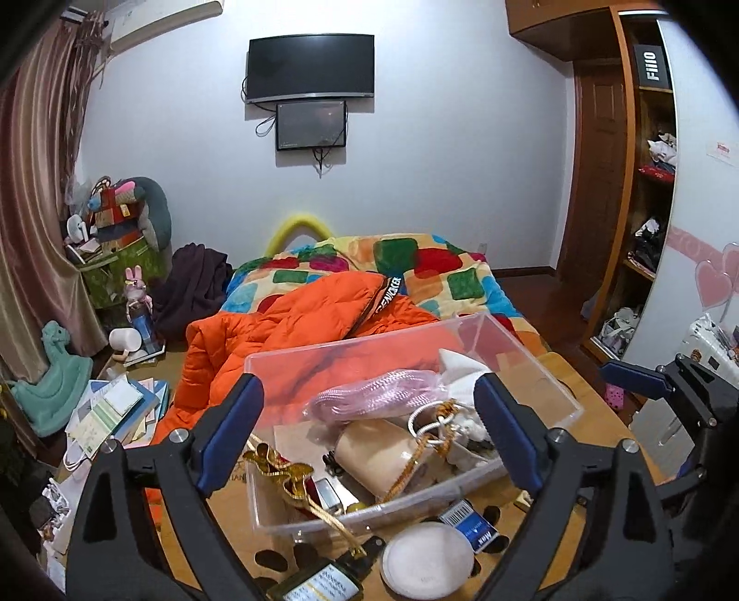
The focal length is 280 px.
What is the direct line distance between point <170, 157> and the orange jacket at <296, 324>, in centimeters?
170.2 cm.
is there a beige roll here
Yes.
